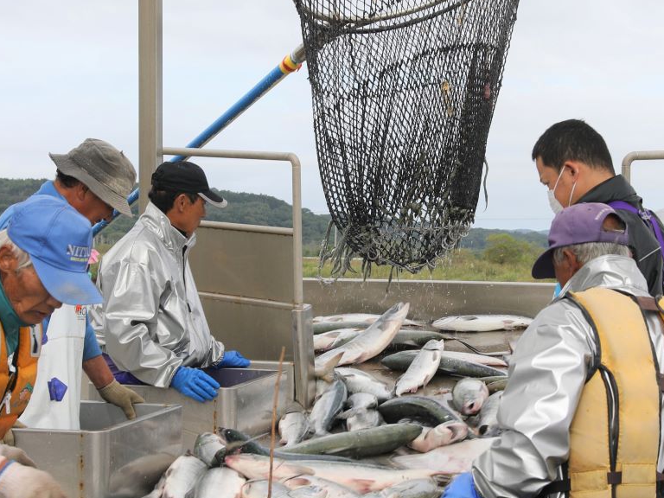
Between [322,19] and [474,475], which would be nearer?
[474,475]

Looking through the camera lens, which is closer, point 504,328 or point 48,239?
point 48,239

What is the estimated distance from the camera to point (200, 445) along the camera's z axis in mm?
4321

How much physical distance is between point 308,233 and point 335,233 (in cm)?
44

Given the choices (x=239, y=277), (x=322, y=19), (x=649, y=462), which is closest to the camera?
(x=649, y=462)

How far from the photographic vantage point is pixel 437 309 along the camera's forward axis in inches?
308

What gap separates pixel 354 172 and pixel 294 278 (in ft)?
3.01

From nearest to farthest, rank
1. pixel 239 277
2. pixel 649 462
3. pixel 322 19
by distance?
pixel 649 462, pixel 322 19, pixel 239 277

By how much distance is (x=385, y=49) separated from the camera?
491cm

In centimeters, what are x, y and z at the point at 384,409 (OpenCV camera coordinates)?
(24, 73, 504)

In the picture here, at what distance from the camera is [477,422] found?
206 inches

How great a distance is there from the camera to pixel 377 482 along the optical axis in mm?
4110

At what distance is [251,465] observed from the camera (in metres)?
4.09

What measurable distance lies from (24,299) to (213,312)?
325 cm

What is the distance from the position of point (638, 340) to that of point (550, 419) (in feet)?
1.01

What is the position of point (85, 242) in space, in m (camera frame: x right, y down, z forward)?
(-0.70, -0.02, 3.20)

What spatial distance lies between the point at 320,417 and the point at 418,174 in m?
1.18

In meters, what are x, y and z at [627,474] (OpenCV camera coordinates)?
(0.74, 0.57, 2.79)

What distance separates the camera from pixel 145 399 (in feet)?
16.6

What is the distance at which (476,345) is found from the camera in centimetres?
695

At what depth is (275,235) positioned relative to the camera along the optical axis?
586 cm

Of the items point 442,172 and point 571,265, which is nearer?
point 571,265

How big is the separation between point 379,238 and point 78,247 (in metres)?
2.23
